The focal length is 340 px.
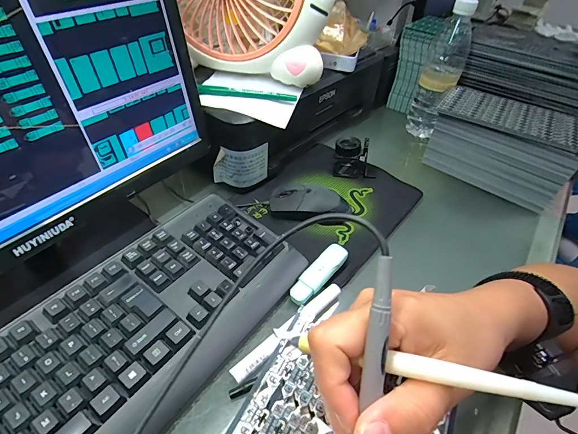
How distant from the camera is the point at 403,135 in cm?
68.1

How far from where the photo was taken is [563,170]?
45.0 cm

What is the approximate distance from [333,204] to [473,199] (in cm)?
25.5

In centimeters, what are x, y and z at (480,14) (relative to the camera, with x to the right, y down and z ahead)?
(71.0, -75.2, 126.4)

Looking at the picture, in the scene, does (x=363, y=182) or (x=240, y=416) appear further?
(x=363, y=182)

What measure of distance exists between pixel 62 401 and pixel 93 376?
0.95 inches

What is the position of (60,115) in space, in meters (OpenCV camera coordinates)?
(-0.206, -0.092, 0.307)

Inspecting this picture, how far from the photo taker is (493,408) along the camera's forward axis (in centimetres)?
30.6

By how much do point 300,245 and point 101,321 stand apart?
0.725ft

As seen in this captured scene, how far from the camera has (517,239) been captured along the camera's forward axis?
1.680 feet

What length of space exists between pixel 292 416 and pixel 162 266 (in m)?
0.212

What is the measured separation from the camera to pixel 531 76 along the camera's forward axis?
535 millimetres

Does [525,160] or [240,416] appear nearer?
[240,416]

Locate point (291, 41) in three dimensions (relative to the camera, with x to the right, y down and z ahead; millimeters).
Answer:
(3, -230, 446)

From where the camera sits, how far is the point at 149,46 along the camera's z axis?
0.353 meters

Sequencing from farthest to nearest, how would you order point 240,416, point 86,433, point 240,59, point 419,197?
point 419,197 > point 240,59 > point 86,433 > point 240,416

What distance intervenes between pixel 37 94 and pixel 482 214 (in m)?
0.589

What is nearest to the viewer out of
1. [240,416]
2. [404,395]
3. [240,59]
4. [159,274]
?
[404,395]

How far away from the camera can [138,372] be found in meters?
0.284

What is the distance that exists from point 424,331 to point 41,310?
0.320 metres

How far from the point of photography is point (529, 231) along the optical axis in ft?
1.632

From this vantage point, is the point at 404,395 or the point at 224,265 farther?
the point at 224,265

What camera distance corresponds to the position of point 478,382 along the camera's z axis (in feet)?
0.489
